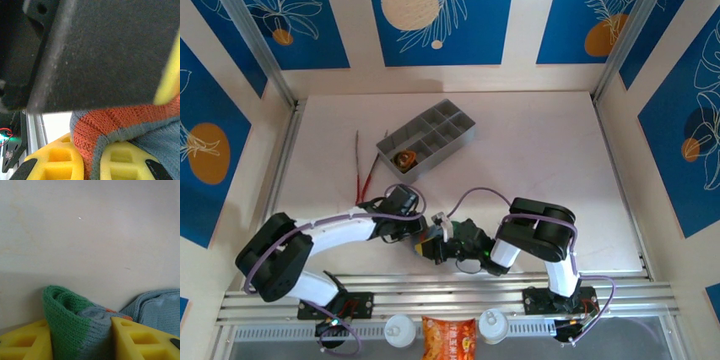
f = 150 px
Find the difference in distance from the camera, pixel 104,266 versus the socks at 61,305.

1.1 inches

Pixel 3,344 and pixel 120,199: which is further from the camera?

pixel 120,199

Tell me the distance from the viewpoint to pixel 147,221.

4.1 inches

